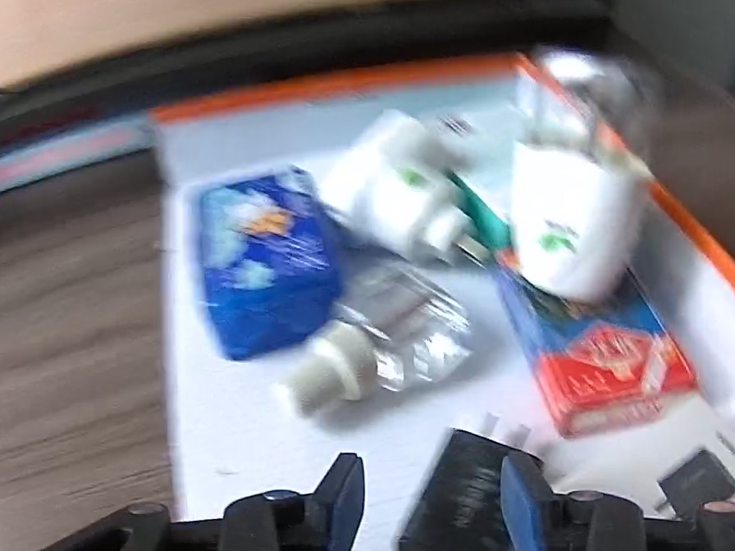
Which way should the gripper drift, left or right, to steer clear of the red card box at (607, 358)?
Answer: left
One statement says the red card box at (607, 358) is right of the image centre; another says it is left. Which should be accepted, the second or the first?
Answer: the first
